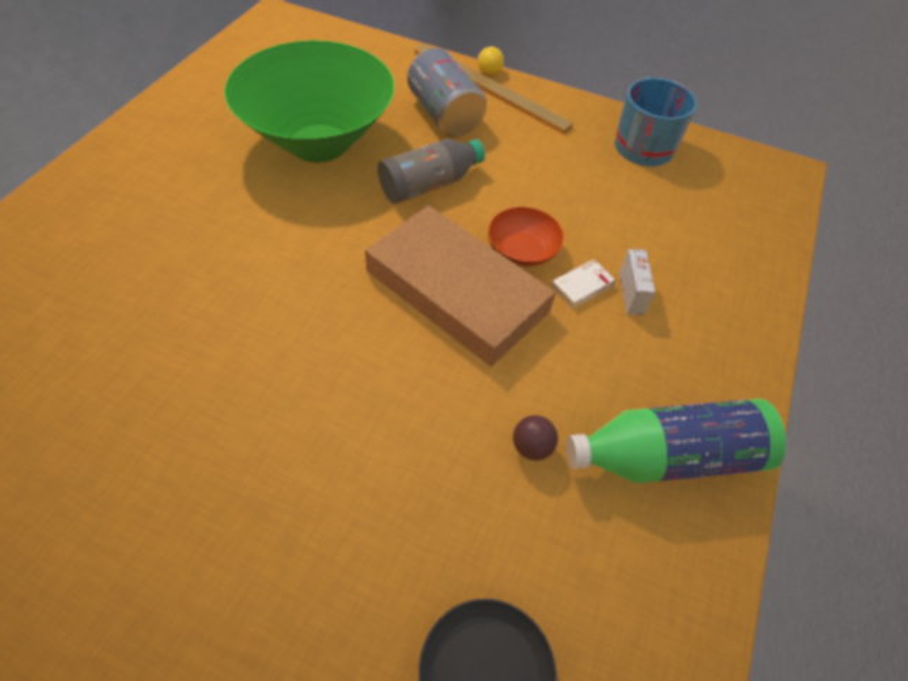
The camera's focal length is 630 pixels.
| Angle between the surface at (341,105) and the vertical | 39° |
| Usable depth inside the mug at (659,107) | 3 inches |
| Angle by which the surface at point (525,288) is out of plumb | 90° |
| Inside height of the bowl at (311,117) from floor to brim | 3 inches |
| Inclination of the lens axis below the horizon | 55° |
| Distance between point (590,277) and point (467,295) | 6 inches |
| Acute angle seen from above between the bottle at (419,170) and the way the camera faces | 55° |
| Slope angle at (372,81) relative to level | 54° |
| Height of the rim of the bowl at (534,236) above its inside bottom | 1 inch |
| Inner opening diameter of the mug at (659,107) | 3 inches |
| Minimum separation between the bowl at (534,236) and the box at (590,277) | 1 inch |
